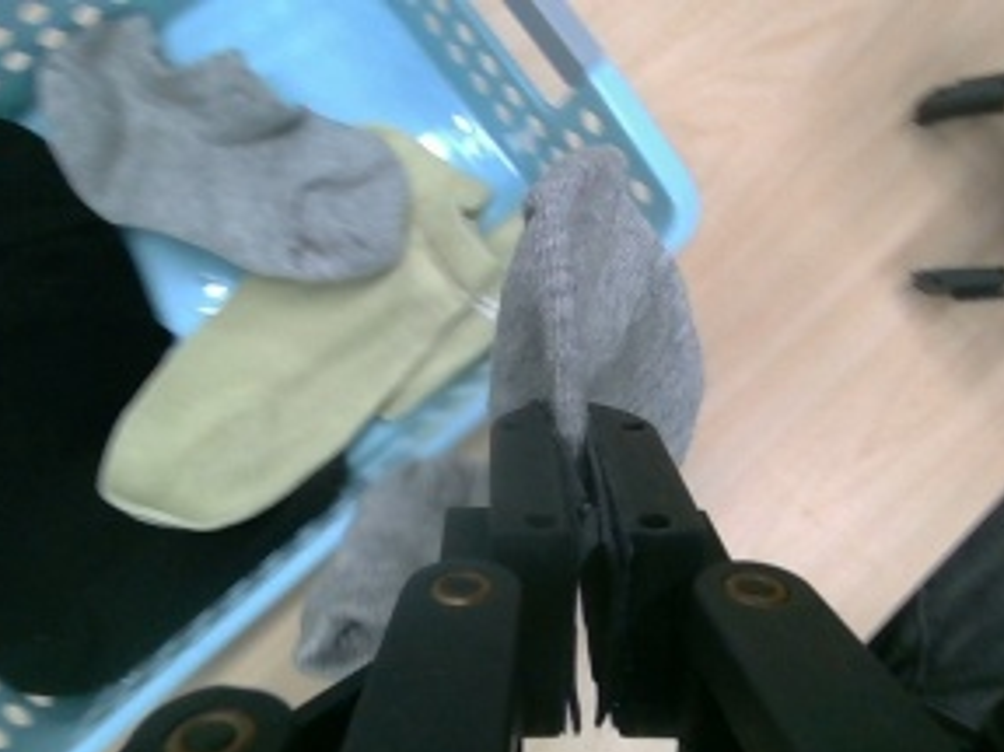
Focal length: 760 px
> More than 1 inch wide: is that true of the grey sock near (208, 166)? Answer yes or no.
Yes
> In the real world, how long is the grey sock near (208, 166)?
Approx. 5.5 inches
